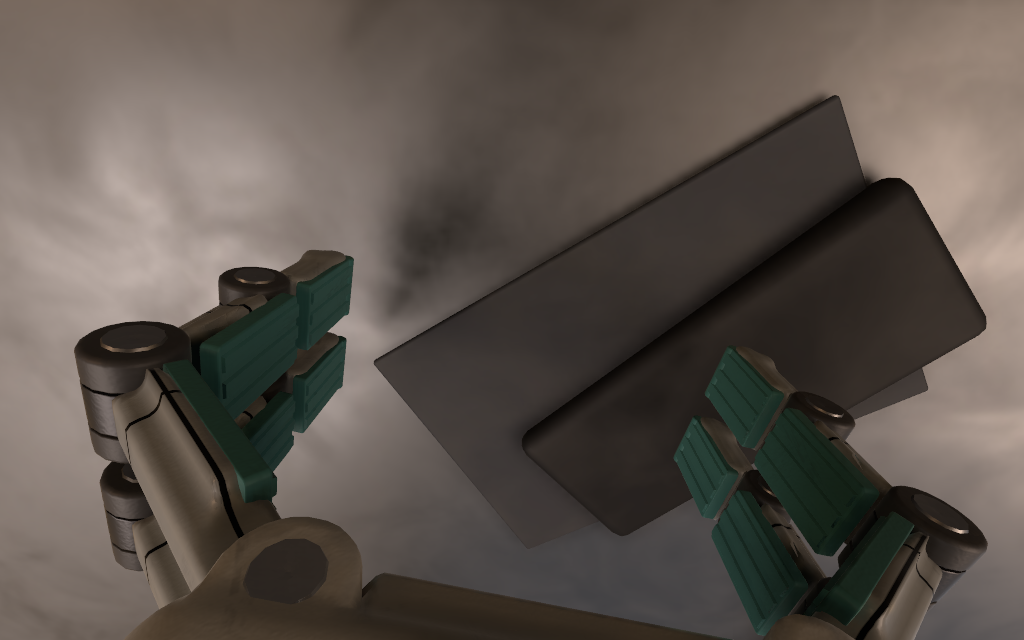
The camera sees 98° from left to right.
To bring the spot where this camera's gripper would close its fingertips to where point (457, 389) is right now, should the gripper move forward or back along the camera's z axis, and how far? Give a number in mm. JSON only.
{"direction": "forward", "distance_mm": 30}

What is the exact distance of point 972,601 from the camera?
0.220 metres

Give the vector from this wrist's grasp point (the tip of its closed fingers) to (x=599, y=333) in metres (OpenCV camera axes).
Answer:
(0.028, -0.010, 0.018)

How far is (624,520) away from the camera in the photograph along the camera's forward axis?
191mm

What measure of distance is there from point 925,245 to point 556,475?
0.148 meters

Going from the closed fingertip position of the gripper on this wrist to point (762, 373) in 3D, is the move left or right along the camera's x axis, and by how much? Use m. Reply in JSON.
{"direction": "right", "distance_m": 0.066}

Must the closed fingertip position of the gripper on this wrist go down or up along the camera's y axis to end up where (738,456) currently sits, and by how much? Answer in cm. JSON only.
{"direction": "down", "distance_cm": 2.6}

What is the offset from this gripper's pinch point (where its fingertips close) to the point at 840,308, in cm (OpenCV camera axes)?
(10.5, -1.9, 0.0)

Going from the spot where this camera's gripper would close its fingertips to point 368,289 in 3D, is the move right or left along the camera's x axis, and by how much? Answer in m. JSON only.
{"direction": "left", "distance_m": 0.059}

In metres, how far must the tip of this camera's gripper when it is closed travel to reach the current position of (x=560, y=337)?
0.025

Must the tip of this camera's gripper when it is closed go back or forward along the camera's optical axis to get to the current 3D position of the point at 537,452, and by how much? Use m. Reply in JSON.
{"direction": "forward", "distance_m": 0.030}

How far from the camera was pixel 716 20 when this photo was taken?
128 millimetres

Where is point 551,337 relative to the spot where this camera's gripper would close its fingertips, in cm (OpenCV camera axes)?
(1.0, -0.8, 1.9)

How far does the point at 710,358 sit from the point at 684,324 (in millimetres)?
15

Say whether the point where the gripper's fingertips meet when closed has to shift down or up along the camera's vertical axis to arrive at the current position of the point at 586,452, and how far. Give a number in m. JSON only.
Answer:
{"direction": "down", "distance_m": 0.038}

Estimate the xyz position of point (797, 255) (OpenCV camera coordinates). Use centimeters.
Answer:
(9.3, -2.1, 14.4)

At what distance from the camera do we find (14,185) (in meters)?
0.157

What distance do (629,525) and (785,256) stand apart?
125 mm

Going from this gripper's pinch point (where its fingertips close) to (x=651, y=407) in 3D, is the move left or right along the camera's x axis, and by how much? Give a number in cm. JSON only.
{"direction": "right", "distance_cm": 4.7}

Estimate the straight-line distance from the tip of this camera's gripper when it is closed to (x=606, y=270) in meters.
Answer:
0.044
